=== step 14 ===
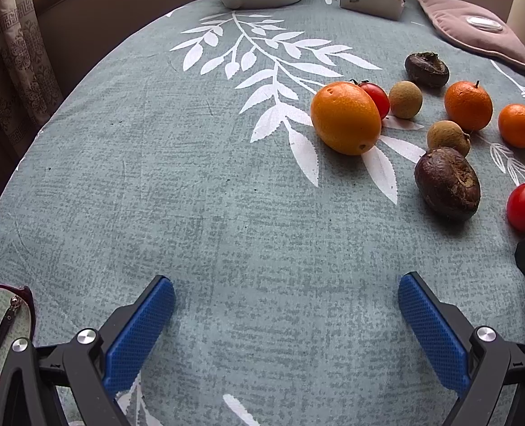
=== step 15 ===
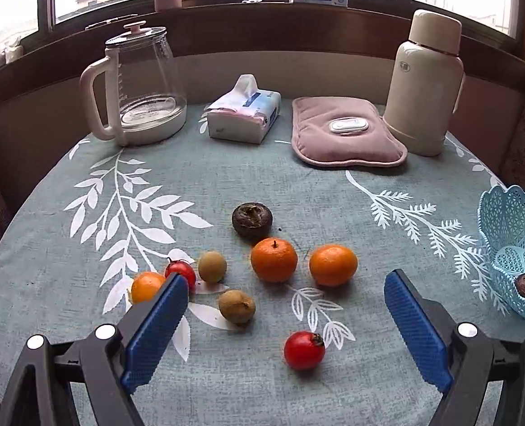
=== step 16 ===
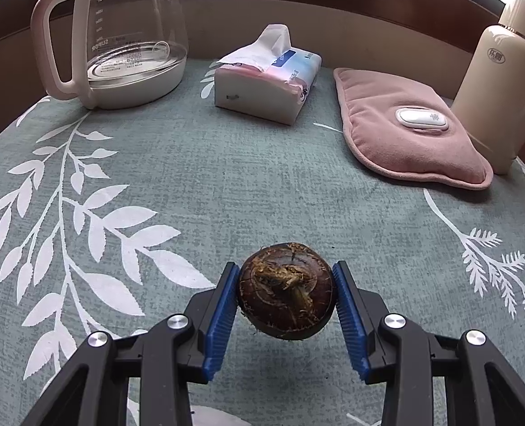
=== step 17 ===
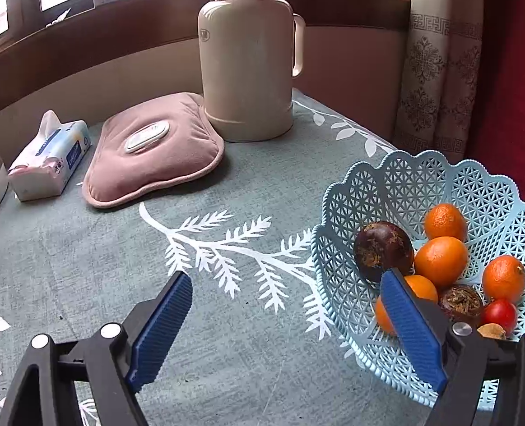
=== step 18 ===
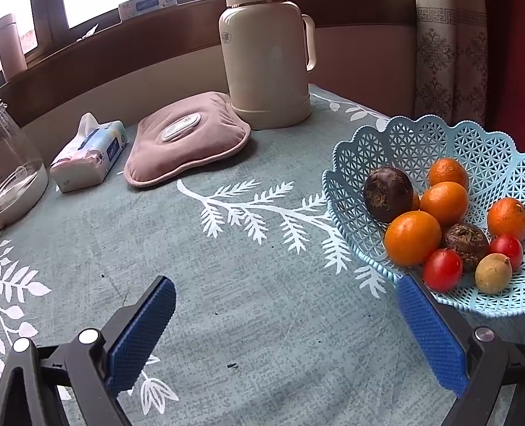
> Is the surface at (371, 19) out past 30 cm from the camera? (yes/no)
Yes.
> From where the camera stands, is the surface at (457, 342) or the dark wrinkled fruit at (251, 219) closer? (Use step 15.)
It looks like the surface at (457, 342) is nearer.
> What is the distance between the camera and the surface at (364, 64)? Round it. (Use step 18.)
Roughly 68 cm.
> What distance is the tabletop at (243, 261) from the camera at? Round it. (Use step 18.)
21 cm, roughly.
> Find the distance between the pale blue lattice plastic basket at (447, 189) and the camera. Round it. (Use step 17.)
Close to 21 cm.
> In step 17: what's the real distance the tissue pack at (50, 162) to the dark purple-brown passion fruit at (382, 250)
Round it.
approx 37 cm
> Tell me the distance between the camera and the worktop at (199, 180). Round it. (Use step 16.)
Somewhere near 20 cm.
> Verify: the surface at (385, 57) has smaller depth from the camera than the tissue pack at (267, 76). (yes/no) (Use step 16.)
No.
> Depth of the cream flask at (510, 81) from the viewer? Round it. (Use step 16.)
Its depth is about 20 cm.
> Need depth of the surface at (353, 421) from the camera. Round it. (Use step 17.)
Depth: 12 cm.
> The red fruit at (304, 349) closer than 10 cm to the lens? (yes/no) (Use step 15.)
No.
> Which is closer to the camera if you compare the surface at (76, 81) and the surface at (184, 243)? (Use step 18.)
The surface at (184, 243) is closest.
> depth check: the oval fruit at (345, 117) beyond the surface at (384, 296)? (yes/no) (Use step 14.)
Yes.
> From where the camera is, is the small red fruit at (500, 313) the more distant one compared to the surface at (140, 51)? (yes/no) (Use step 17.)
No.
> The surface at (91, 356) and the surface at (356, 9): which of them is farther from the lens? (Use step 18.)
The surface at (356, 9) sits farther back.
